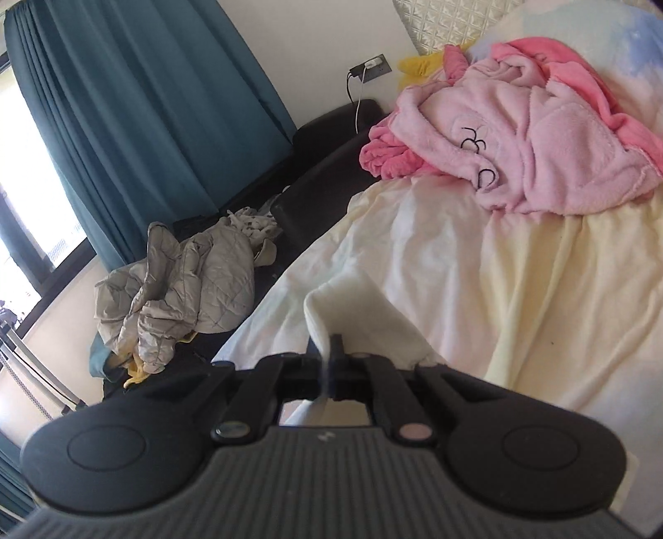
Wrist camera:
(1) How far does the spot at <182, 106> lie from the point of view of this shot? (Unit: mm) No need to be exact.
Solution: 1253 mm
(2) Which is at a greater distance from the camera, the spot at <425, 40> or the spot at <240, 75>?
Solution: the spot at <240, 75>
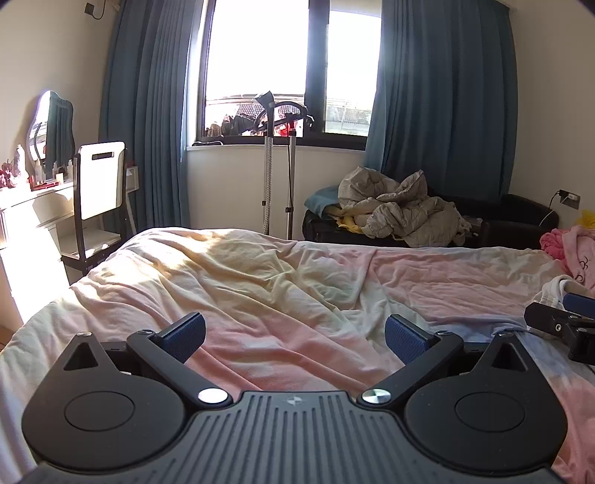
(3) How far does the spot at <88, 134> lie from the point of view of this shot? (Unit: mm) No need to be exact.
Solution: 1406 mm
(4) Which is at a greater distance from the camera, the spot at <329, 304> or the spot at <75, 153>?
Solution: the spot at <75, 153>
